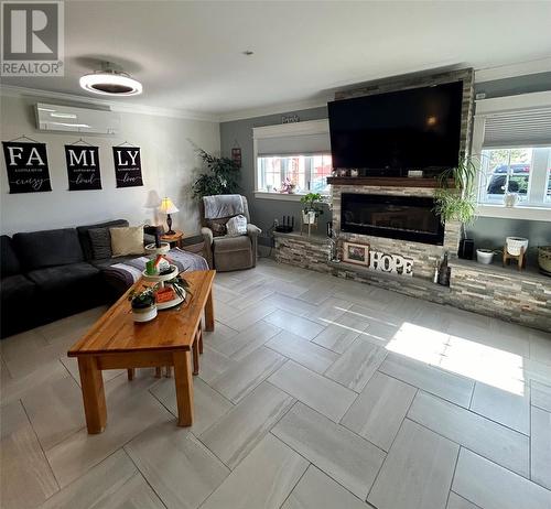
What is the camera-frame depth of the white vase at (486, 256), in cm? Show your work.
Opposite edges: (476, 253), (494, 253)
Real size parallel to the image plane ≈ 19.2 cm
Apparent size = 494 − 476 = 18 px
Focal length ≈ 320 px
Depth = focal length × real size / apparent size = 320 × 19.2 / 18 = 341.3 cm
